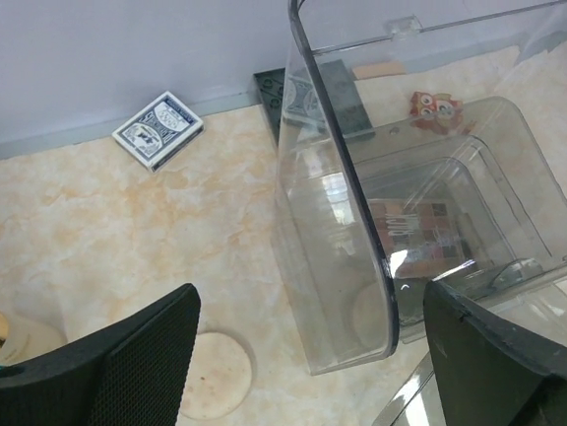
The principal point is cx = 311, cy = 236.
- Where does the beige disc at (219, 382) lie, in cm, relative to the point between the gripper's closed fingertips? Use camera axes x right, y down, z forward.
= (-9.4, 12.9, 28.4)
